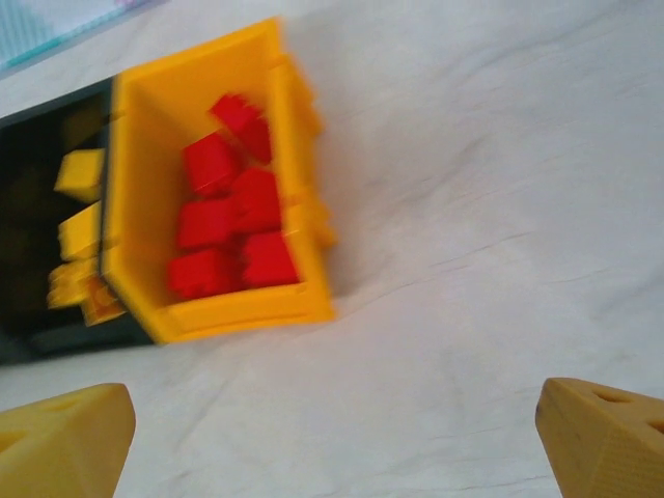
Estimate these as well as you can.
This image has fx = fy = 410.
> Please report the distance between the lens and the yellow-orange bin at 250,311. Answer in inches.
9.6
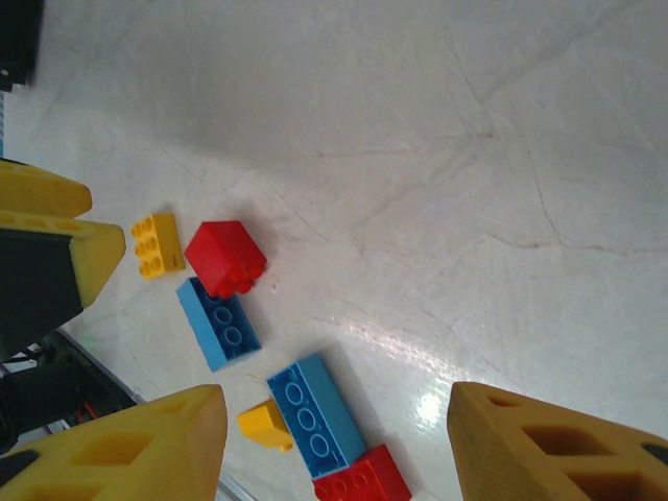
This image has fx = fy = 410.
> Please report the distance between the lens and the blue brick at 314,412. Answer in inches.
9.3
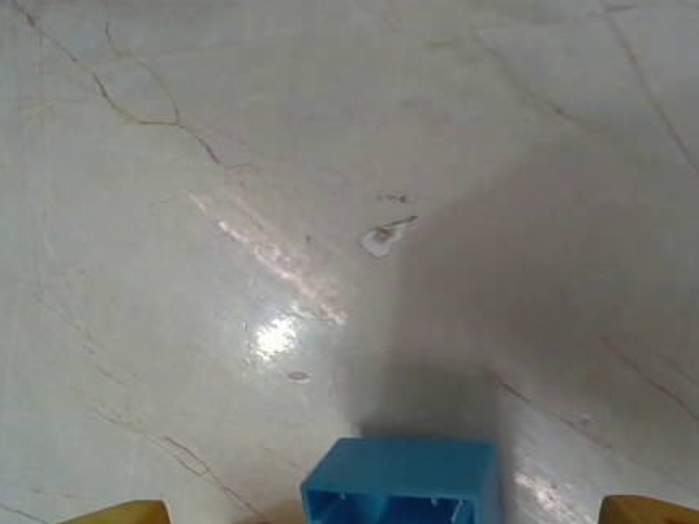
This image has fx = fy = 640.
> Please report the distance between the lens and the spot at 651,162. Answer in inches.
4.1
